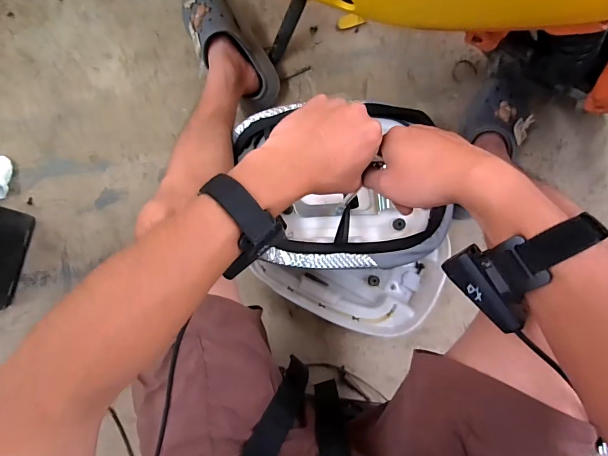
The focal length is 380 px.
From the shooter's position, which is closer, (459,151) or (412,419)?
(459,151)

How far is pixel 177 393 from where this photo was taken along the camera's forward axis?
0.403 metres

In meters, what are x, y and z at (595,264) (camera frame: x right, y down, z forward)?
(0.178, 0.022, 0.241)

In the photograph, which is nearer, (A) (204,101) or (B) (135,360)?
(B) (135,360)

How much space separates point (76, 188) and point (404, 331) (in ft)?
2.305

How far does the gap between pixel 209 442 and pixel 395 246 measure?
1.203ft

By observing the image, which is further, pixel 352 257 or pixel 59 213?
pixel 59 213

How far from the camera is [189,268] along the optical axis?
261mm

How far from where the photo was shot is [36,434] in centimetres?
19.7

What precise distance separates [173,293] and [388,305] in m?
0.506

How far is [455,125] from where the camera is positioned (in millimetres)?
753

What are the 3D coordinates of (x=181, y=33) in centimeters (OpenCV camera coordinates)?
(-26.9, -42.4, 79.1)

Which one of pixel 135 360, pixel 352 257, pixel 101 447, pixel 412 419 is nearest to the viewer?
pixel 135 360

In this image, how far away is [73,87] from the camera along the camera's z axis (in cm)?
78.1

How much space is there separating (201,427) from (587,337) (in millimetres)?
354

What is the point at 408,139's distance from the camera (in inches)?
12.91

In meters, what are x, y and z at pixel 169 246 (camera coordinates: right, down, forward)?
(-0.094, 0.013, 0.258)

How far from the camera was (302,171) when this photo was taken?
0.308 meters

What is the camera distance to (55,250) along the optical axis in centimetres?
73.1

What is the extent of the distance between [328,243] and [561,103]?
57.1cm

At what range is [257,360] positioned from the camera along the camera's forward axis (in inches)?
18.17

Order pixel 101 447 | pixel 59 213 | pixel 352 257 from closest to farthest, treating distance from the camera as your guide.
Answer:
pixel 352 257 < pixel 101 447 < pixel 59 213

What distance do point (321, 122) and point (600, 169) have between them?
2.318ft
